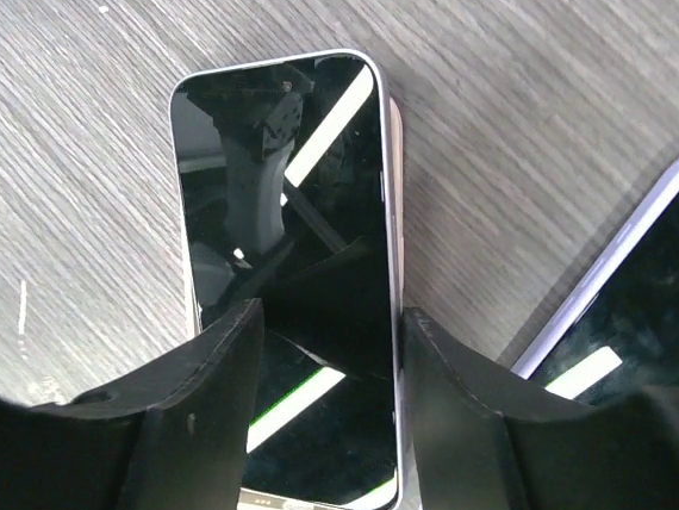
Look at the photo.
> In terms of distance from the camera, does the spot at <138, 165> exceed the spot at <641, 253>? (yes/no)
Yes.
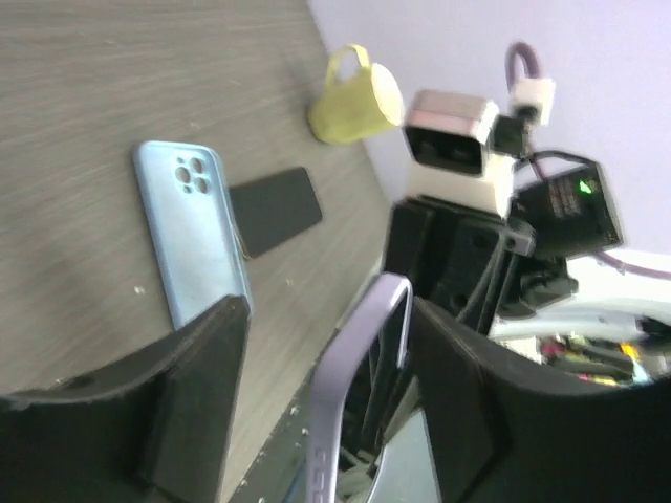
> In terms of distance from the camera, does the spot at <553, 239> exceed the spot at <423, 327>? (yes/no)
Yes.
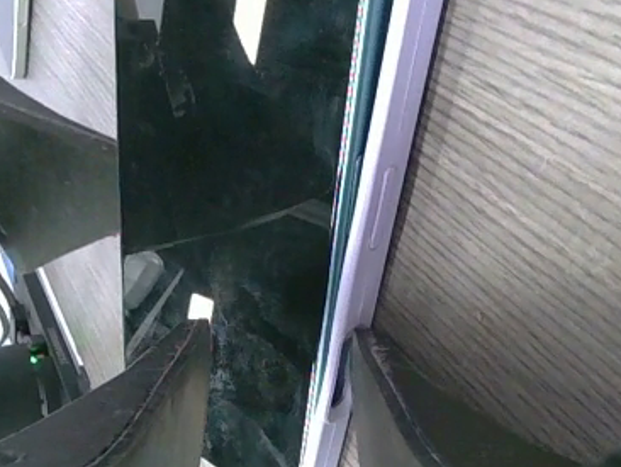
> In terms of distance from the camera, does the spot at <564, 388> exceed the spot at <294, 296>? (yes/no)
No.
